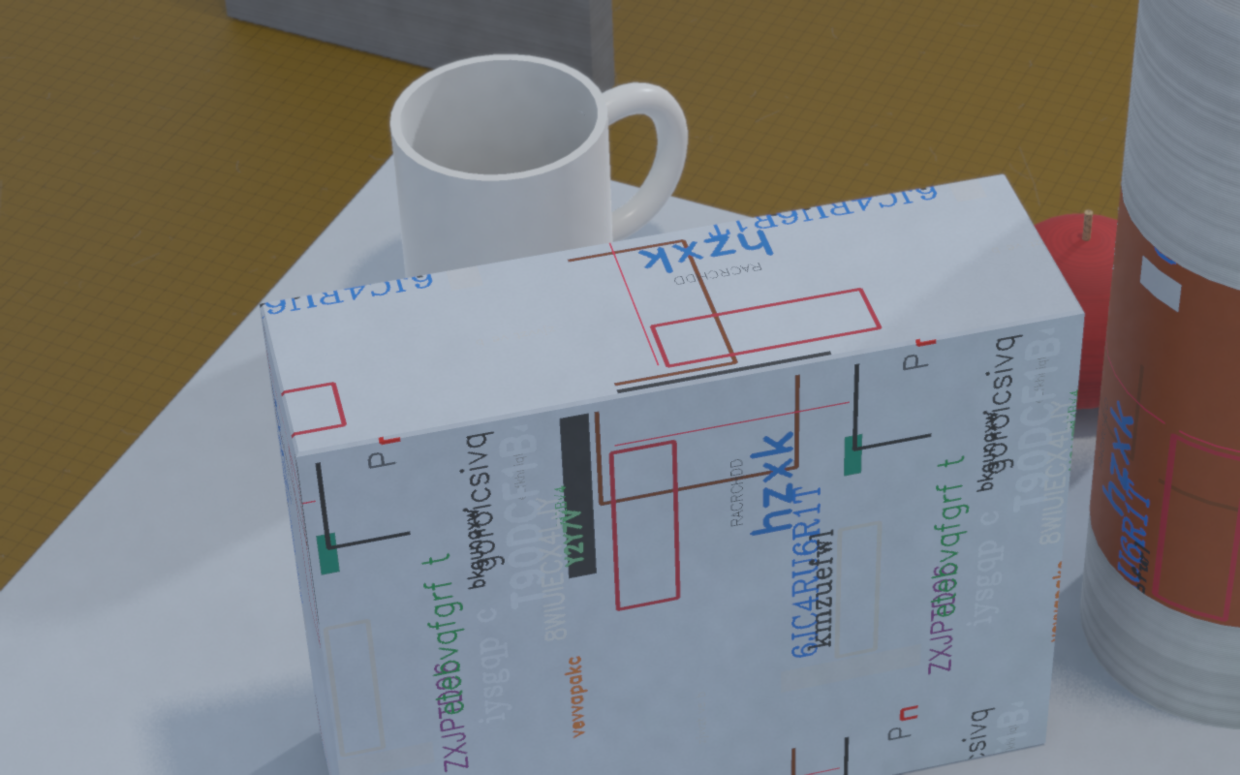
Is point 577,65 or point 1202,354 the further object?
point 577,65

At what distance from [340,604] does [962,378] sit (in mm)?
164

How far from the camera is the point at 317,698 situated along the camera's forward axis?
82.3cm

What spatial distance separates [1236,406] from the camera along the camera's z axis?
2.500 feet

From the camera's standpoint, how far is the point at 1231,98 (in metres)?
0.707

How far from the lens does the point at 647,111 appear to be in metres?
0.963

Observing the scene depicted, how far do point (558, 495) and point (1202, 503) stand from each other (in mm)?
179

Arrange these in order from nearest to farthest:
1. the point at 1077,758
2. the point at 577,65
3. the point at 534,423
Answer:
the point at 534,423 → the point at 1077,758 → the point at 577,65

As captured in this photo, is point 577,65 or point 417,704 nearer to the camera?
point 417,704

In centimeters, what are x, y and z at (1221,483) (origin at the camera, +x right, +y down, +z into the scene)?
(15.8, 2.5, 78.0)

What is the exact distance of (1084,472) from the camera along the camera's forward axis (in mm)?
919

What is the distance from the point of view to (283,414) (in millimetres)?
725

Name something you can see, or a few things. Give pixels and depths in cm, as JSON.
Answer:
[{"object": "mug", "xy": [513, 137], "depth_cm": 97.4}]

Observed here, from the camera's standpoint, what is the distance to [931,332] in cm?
72.7

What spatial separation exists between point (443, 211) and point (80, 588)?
15.9 cm

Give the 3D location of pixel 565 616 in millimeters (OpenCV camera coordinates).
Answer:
(-14, 58, 756)

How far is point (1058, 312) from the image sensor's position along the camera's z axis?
732mm

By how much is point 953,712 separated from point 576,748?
0.107m
